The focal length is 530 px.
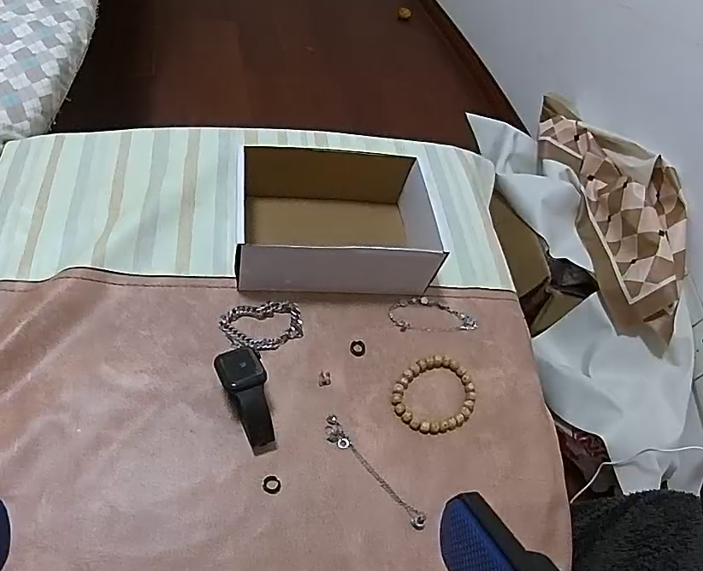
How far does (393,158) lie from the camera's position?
0.511 metres

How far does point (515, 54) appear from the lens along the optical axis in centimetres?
135.0

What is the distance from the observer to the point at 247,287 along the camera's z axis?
465 mm

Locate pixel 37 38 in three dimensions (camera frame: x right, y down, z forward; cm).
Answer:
(-43.7, -39.0, 61.8)

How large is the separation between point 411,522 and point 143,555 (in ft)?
0.689

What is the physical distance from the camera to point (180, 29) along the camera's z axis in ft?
4.803

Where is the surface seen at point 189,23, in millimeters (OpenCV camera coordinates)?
(-469, -861, 1488)

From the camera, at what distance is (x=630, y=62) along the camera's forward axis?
0.928 meters

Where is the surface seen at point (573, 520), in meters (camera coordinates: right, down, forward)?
(0.227, 0.213, 0.440)

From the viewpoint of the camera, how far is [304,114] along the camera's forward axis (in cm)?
131.5

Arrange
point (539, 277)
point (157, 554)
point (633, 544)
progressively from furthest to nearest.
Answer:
point (539, 277) > point (633, 544) > point (157, 554)

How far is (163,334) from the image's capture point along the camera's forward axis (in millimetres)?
425

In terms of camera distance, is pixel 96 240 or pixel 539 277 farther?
pixel 539 277

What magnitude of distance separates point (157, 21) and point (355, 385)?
152.3 cm

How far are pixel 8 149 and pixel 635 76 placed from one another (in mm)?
1124

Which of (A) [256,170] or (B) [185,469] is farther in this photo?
(A) [256,170]

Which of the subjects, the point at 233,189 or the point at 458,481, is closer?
the point at 458,481

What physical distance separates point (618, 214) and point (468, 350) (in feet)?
2.061

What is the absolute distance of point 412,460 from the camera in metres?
0.416

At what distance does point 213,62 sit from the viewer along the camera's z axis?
1380 millimetres

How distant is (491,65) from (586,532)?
1414mm

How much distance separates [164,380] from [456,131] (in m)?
1.225

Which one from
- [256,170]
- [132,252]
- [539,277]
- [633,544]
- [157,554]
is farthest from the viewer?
[539,277]
